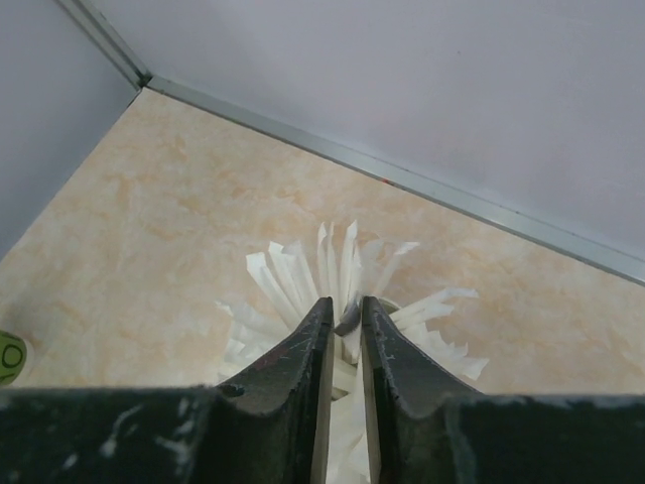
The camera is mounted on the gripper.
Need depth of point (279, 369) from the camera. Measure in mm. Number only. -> 86
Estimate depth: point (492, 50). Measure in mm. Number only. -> 318
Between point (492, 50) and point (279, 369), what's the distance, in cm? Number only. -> 31.8
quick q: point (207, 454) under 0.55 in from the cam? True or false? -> False.
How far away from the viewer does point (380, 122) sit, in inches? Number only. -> 19.2
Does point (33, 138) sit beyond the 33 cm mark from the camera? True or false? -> True.
